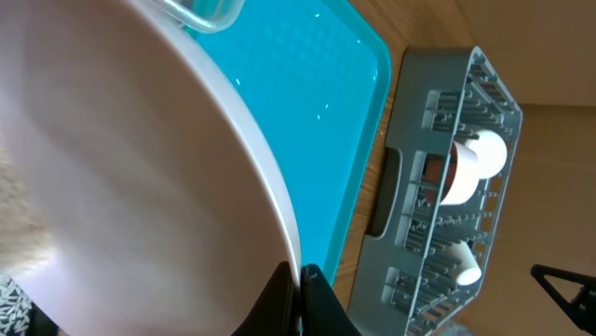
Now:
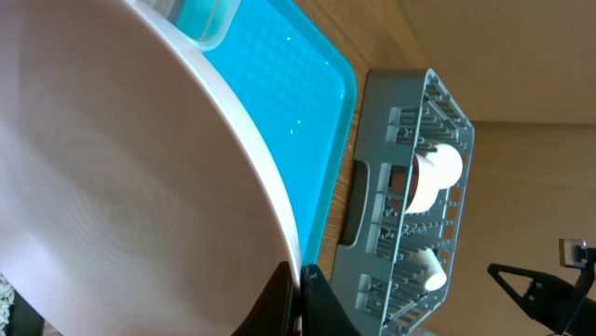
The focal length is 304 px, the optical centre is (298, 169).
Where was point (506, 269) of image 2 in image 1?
[552, 272]
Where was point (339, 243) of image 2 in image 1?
[366, 233]
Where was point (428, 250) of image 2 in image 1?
[463, 244]
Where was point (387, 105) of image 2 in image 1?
[425, 88]
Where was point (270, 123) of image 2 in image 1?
[295, 108]
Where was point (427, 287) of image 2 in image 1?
[460, 282]
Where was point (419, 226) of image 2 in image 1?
[454, 218]
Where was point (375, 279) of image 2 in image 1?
[403, 273]
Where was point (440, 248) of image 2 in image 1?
[475, 241]
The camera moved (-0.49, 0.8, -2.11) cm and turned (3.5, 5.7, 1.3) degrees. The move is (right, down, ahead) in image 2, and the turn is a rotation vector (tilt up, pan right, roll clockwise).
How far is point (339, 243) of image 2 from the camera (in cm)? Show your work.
In image 1: (366, 233)
Lens distortion: small
Corrected for the turn = (366, 233) rotated by (-3.5, -5.7, -1.3) degrees = (337, 250)
Shift in y = 250 - 243 = 7 px, too small to triangulate
Depth ≈ 54.3 cm
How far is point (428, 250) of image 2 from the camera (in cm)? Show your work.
In image 1: (463, 244)
Lens distortion: small
Corrected for the turn = (463, 244) rotated by (-3.5, -5.7, -1.3) degrees = (430, 257)
Shift in y = 257 - 250 = 7 px, too small to triangulate
Depth ≈ 72.0 cm
